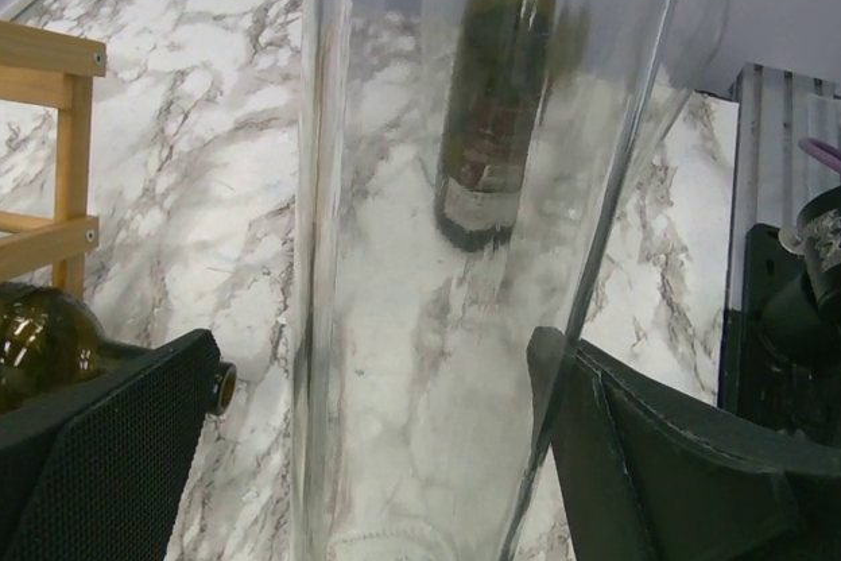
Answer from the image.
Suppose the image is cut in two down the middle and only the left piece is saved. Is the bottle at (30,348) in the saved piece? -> Yes
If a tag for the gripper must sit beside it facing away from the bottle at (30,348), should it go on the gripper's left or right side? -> Right
